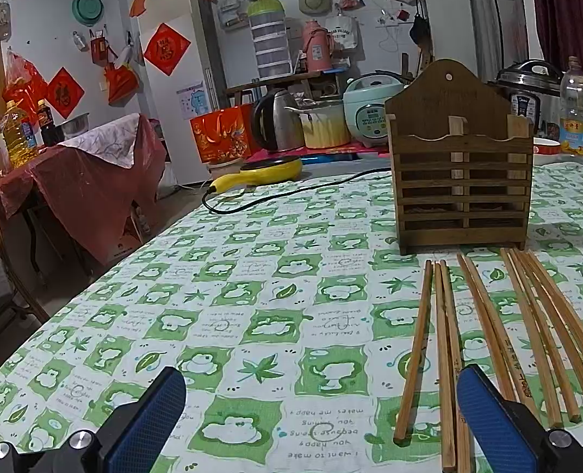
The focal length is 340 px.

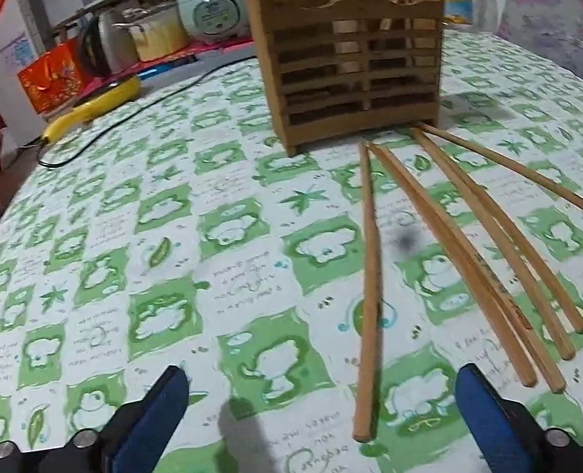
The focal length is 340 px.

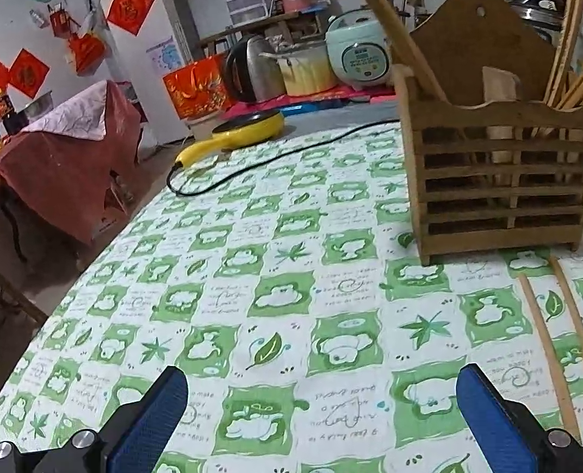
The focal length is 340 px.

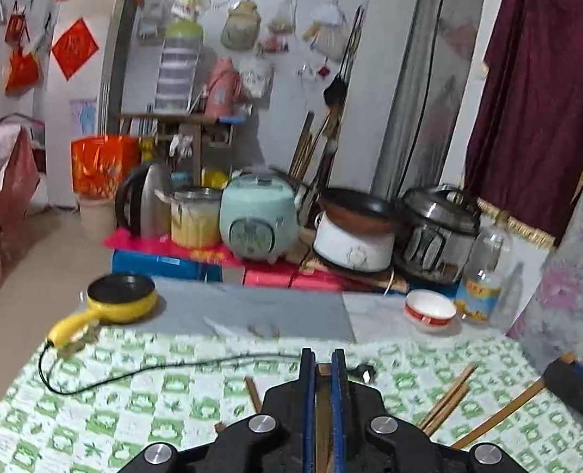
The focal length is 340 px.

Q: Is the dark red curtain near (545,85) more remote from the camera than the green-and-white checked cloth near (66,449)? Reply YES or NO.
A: YES
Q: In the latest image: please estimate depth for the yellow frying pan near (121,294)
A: The depth of the yellow frying pan near (121,294) is 59.5 cm.
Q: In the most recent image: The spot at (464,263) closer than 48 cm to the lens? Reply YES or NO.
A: NO
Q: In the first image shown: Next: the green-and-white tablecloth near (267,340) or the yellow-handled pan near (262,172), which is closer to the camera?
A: Comparing the green-and-white tablecloth near (267,340) and the yellow-handled pan near (262,172), the smaller distance from the camera belongs to the green-and-white tablecloth.
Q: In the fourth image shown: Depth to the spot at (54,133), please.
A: From the lens, the spot at (54,133) is about 189.3 cm away.
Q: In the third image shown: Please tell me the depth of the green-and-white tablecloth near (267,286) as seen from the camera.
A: The estimated depth of the green-and-white tablecloth near (267,286) from the camera is 25.0 cm.
